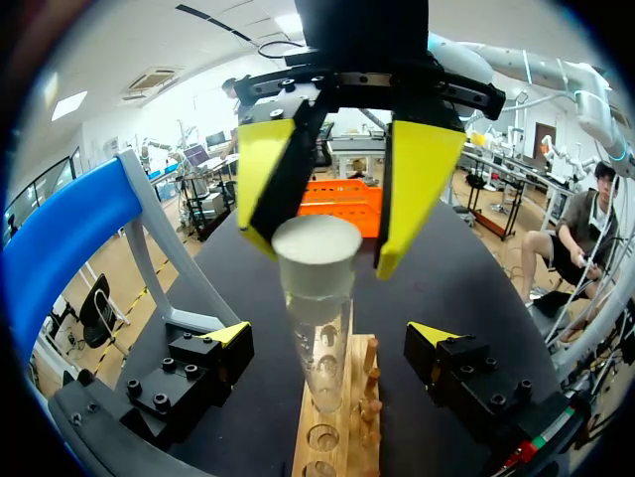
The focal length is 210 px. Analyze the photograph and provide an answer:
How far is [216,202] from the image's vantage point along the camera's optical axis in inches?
88.81

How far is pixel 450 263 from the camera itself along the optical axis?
366 millimetres

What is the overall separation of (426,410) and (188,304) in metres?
0.40

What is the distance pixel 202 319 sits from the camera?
0.887ft

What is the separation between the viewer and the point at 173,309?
10.93 inches

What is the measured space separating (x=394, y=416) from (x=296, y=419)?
10.7 cm

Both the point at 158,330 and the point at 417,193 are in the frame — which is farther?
the point at 158,330

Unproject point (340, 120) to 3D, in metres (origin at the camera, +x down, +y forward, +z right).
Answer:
(-2.993, 4.277, 0.308)

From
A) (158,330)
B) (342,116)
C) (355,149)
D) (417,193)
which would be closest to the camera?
(417,193)

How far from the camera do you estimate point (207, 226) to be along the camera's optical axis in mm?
2094

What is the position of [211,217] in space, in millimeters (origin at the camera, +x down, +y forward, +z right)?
(-384, 2266, -1405)

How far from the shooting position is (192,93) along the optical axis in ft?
11.40

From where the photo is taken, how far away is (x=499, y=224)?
202.3 centimetres

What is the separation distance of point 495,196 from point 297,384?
4.22m

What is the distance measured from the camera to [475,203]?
213.8 cm

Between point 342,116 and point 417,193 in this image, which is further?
point 342,116

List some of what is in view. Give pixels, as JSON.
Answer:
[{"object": "wooden rack", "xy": [349, 441]}, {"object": "white stopper", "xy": [316, 253]}]

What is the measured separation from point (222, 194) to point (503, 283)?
9.022ft
